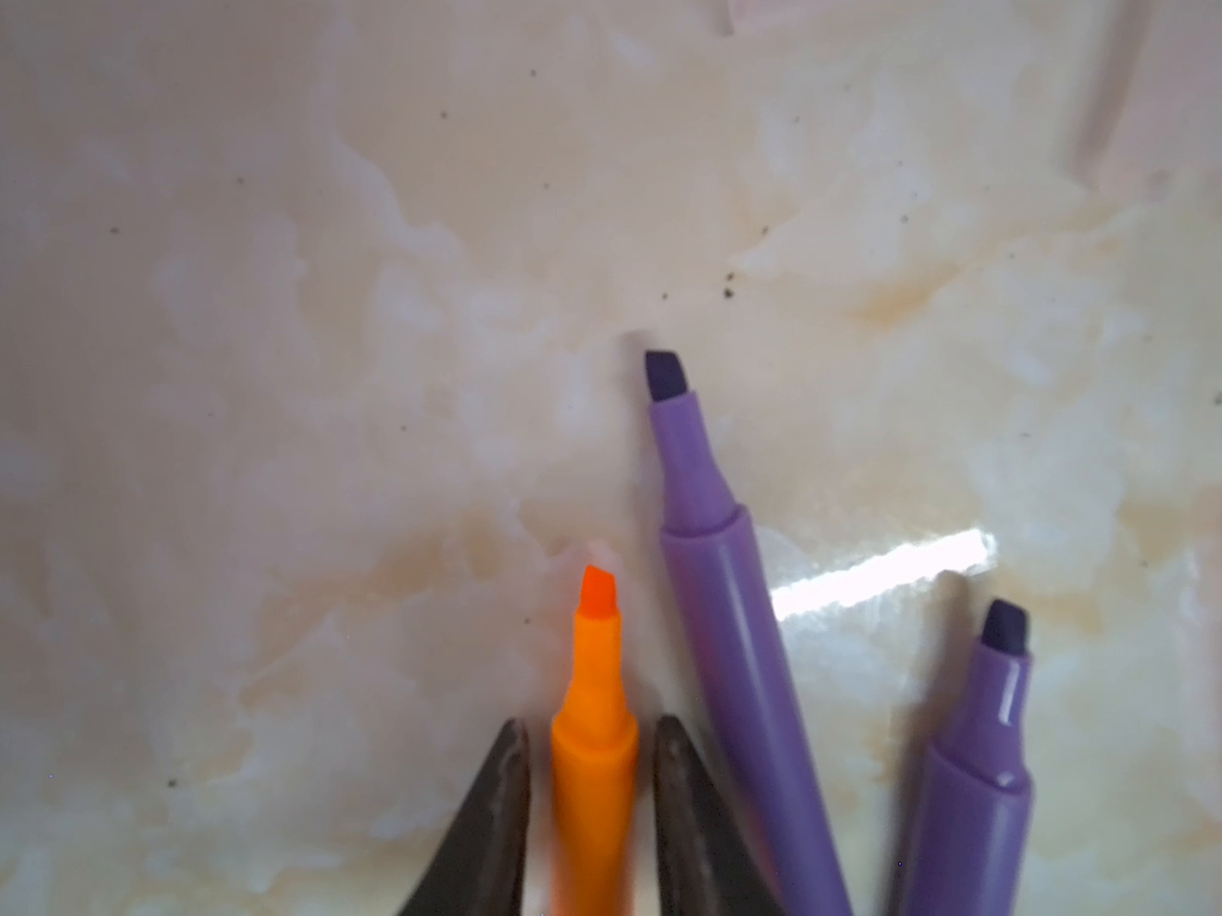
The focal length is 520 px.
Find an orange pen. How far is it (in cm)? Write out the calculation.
Location: (593, 711)
Opposite edges: (551, 740), (638, 740)
Size in the image = 638 - 551 = 87 px
Real size ~ 1.4 cm
Distance from the camera = focal length * real size / size in the image = 520 * 1.4 / 87 = 8.4 cm
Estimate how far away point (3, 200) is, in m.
0.082
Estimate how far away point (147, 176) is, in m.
0.080
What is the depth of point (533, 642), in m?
0.090
